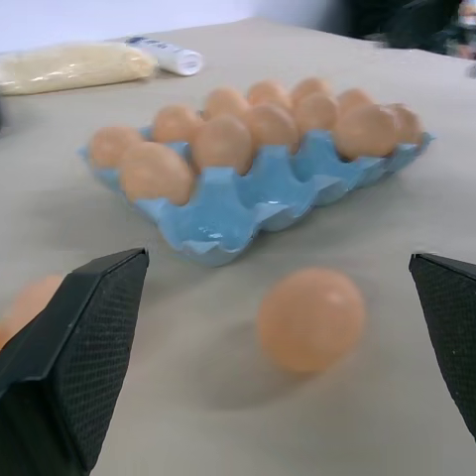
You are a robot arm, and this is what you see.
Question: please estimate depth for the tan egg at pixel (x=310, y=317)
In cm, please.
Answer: 13.7 cm

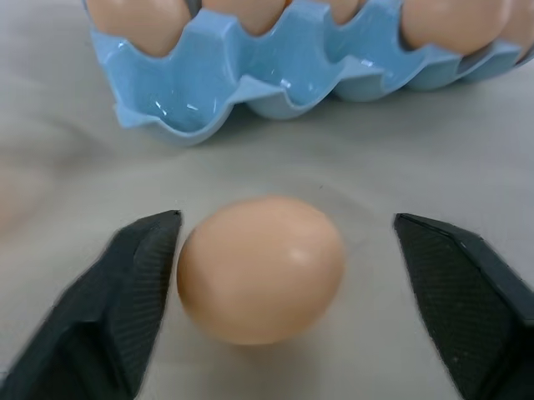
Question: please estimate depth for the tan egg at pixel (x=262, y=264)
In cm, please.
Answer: 7.8 cm

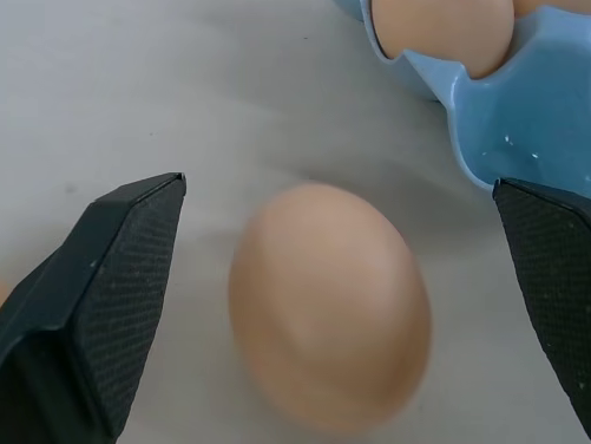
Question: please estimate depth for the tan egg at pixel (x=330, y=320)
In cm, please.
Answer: 7.8 cm

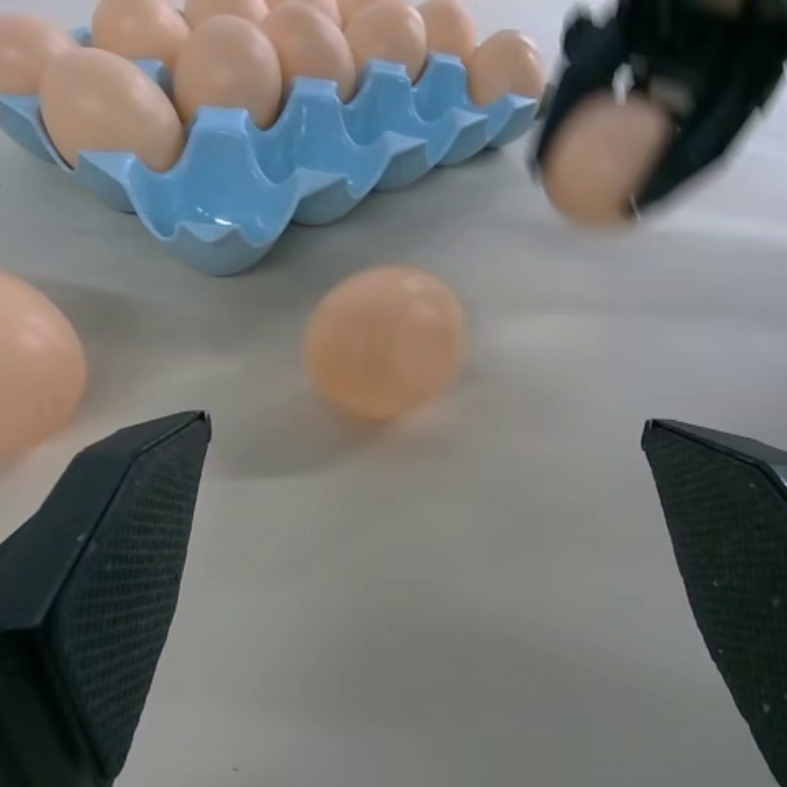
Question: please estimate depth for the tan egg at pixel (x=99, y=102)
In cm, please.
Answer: 19.1 cm

